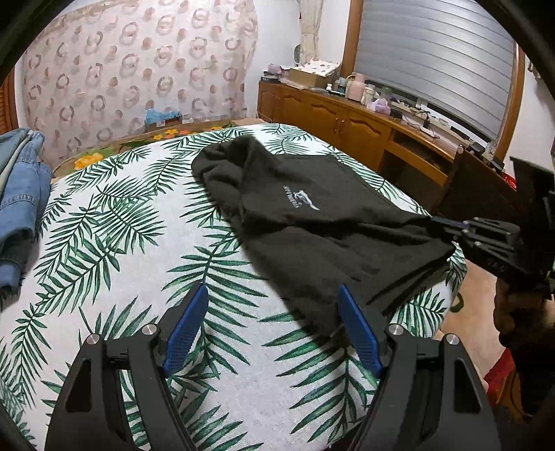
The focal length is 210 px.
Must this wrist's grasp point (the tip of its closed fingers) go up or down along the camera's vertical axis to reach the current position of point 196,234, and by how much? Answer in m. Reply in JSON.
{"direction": "up", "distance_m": 0.033}

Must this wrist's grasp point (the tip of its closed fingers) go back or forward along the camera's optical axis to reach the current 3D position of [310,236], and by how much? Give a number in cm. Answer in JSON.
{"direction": "forward", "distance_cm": 3.3}

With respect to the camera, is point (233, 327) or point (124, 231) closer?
point (233, 327)

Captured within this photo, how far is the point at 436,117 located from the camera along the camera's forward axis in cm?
101.5

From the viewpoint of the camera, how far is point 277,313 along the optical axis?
0.142 metres

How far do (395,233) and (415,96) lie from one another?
1.639 meters

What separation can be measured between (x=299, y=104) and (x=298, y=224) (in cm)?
172.9

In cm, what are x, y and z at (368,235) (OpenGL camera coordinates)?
(9.0, -0.2, -18.7)

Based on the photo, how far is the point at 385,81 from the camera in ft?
3.977

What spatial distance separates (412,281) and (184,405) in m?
0.190

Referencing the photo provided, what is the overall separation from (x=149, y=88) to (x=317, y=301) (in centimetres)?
208.1

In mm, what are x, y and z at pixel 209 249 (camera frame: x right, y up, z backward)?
(-53, -14, -176)

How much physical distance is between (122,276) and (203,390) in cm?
11.0

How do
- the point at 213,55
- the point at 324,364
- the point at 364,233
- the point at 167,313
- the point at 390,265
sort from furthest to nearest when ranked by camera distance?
the point at 213,55 > the point at 364,233 > the point at 390,265 > the point at 324,364 > the point at 167,313

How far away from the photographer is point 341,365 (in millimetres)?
116

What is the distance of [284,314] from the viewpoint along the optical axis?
5.61 inches

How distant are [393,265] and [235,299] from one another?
131 mm

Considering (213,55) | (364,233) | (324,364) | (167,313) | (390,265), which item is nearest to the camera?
(167,313)

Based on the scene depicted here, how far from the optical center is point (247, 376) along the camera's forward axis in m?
0.108

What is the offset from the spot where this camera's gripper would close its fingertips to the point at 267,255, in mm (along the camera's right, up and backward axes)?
(-4, 18, -31)

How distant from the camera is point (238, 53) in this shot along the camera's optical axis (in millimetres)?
1469

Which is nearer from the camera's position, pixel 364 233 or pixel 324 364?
pixel 324 364

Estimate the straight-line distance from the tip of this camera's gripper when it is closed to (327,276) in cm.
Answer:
3.6

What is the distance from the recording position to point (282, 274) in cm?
15.0

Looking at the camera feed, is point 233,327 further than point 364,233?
No

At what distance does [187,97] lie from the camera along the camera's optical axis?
5.133ft

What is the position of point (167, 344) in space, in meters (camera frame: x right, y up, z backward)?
(-0.039, -0.042, -0.066)
